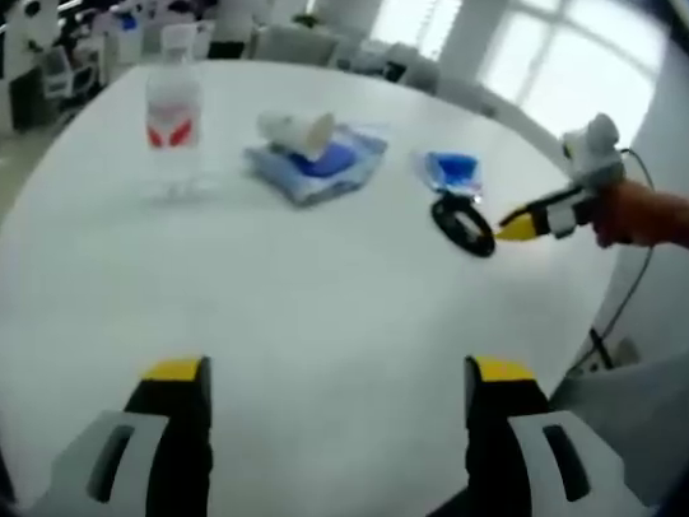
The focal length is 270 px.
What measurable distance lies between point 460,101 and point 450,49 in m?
1.82

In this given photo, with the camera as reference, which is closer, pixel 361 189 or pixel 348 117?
pixel 361 189

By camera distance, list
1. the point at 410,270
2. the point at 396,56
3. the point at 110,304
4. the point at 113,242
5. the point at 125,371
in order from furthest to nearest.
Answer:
the point at 396,56 → the point at 410,270 → the point at 113,242 → the point at 110,304 → the point at 125,371

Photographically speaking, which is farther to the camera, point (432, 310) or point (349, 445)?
point (432, 310)

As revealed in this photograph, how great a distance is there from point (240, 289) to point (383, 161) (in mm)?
326

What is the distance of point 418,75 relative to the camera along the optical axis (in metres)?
1.85

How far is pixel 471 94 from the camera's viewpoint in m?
1.37

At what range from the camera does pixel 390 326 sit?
224mm

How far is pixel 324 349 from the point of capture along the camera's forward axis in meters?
0.19

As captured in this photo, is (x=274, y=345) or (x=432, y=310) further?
(x=432, y=310)

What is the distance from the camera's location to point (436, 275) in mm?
283

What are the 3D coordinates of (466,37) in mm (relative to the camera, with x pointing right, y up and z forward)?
(1403, 2432, 2024)

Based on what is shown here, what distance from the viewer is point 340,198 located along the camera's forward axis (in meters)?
0.32

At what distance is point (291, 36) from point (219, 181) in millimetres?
1307

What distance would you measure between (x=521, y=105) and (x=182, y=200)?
109.21 inches

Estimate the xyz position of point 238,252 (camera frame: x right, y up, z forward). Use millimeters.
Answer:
(-93, 5, 225)

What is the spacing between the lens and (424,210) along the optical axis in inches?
14.25

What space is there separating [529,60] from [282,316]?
2.93 metres

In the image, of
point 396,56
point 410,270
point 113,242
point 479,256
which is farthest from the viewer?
point 396,56

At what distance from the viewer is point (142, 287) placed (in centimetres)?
17.1

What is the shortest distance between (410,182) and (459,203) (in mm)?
82

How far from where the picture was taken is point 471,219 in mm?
387

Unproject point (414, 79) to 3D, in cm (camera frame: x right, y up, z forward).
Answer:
(60.7, 149.7, 186.9)
